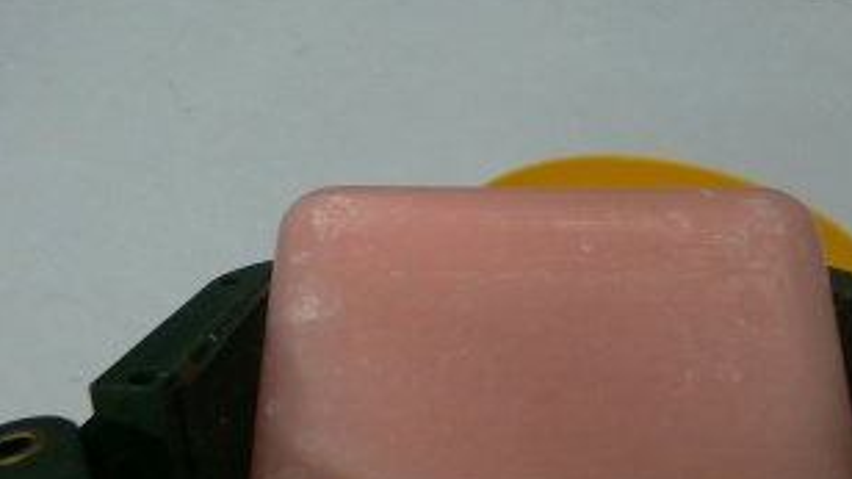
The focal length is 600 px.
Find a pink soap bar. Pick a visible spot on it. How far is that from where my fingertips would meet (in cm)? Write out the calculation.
Where the fingertips would meet: at (536, 306), depth ≈ 11.2 cm
Pink soap bar: at (557, 413), depth ≈ 7.2 cm
Forward = object depth − fingertip depth = 7.2 − 11.2 = -4.0 cm
Right of the fingertips ≈ -0.1 cm
Down from the fingertips ≈ 1.1 cm
Distance = √(forward² + right² + down²) = √((-4.0)² + (-0.1)² + 1.1²) = 4.1 cm
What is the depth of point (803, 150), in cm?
25.5
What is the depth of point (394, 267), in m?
0.08
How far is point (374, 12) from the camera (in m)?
0.35
